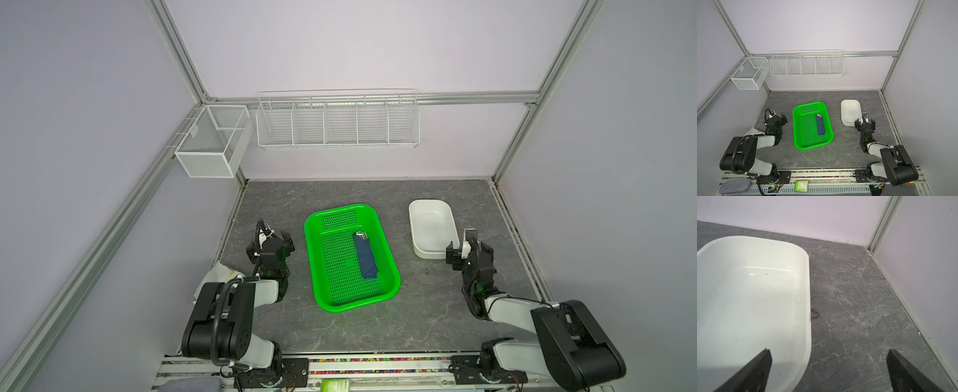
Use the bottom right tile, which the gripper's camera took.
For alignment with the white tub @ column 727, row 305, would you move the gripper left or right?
left
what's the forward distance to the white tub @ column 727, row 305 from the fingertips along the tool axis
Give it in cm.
about 10.7 cm
